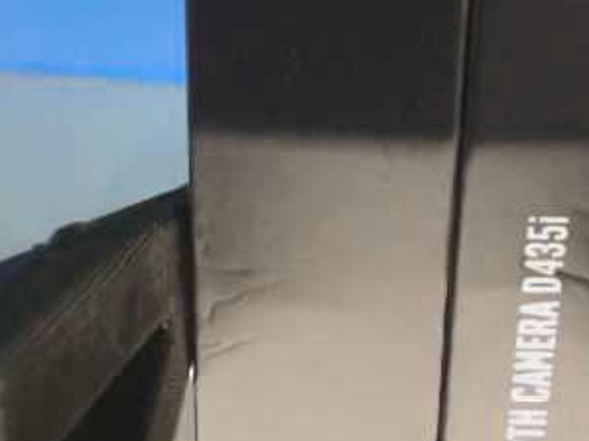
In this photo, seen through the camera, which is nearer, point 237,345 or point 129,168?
point 237,345

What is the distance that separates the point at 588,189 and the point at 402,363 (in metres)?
0.031

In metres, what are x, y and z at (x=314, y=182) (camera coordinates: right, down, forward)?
(0.002, -0.004, 0.142)

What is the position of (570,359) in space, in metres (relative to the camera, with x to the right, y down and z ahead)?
(0.033, 0.017, 0.151)

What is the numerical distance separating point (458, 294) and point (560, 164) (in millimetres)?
20

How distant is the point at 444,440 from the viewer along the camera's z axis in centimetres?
16.0

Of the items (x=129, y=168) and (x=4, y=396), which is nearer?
(x=4, y=396)

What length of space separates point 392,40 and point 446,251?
26mm

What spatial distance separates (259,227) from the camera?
14.5cm

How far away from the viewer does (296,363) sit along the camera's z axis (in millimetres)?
154

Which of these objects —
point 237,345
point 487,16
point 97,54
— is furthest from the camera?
point 97,54

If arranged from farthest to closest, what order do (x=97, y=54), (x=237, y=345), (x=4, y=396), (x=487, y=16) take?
(x=97, y=54), (x=237, y=345), (x=487, y=16), (x=4, y=396)

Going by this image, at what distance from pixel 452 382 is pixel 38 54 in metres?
0.297

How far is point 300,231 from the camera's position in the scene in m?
0.145

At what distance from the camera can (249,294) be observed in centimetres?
14.9

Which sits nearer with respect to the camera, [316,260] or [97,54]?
[316,260]

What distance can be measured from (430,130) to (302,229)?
19mm

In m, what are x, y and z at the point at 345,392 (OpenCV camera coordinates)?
(0.006, 0.021, 0.156)

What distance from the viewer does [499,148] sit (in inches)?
5.48

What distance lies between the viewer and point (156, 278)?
0.140 m

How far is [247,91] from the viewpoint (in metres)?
0.138

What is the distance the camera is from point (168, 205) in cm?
14.6

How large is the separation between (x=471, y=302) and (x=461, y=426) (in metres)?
0.018
